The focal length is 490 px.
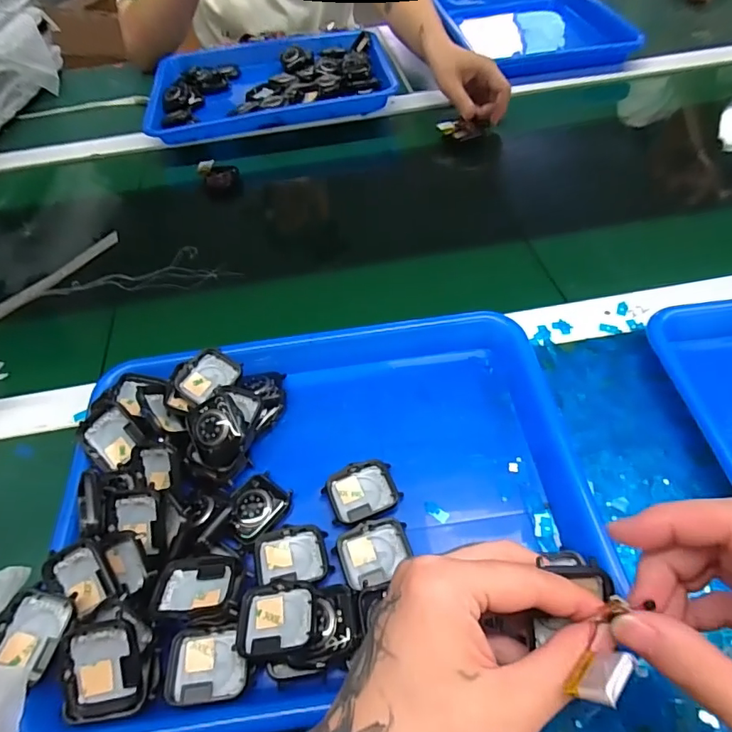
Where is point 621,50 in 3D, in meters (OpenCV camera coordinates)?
(0.362, -0.446, 0.694)

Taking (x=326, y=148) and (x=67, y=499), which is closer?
(x=67, y=499)

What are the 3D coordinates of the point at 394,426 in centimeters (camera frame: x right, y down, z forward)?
(2.1, 4.6, 36.8)

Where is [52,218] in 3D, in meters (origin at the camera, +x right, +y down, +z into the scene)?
(-0.492, -0.232, 0.770)

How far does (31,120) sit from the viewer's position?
0.723 m

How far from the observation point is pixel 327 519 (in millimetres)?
322

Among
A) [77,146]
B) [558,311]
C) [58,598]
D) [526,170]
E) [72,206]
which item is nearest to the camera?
[58,598]

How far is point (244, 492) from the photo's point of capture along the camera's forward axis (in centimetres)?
32.5

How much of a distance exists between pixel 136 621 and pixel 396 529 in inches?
6.10

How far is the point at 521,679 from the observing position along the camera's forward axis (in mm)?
186

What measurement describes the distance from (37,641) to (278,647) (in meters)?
0.130

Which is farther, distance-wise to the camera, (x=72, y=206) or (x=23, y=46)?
(x=72, y=206)

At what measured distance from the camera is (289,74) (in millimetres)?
700

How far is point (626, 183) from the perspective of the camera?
4.088 feet

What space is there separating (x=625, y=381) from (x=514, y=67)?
0.620 meters

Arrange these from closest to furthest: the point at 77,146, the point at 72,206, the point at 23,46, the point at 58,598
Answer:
the point at 58,598 → the point at 77,146 → the point at 23,46 → the point at 72,206

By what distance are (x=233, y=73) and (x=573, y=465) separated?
28.16 inches

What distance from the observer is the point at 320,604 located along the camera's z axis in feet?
0.894

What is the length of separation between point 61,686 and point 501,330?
0.347 metres

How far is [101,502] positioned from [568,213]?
1378 mm

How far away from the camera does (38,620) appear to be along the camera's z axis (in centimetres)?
27.0

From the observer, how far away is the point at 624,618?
19.1cm

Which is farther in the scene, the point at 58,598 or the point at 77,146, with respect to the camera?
the point at 77,146
